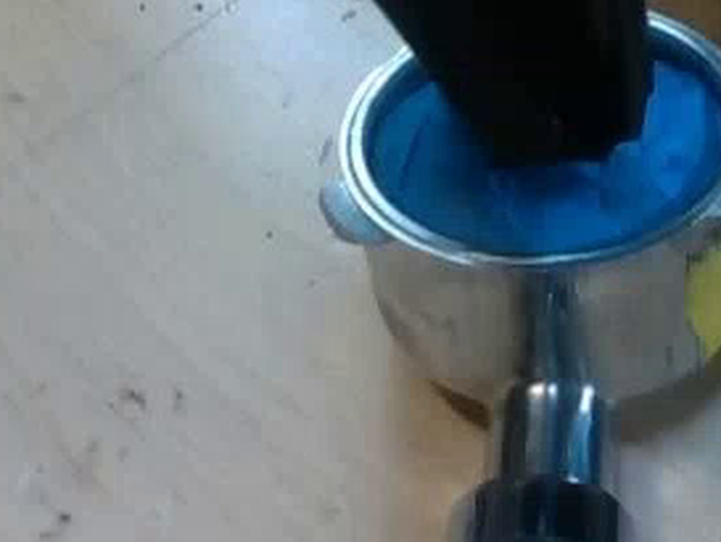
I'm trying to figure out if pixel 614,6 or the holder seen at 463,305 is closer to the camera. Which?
Pixel 614,6.

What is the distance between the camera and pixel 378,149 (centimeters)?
Approx. 23.6 centimeters.

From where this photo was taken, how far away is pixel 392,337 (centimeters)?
Approx. 25.2 centimeters.

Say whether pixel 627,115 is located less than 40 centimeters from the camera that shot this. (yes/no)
Yes.

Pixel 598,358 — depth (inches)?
Approx. 9.1 inches.

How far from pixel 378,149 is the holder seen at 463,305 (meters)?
Approx. 0.027 meters.

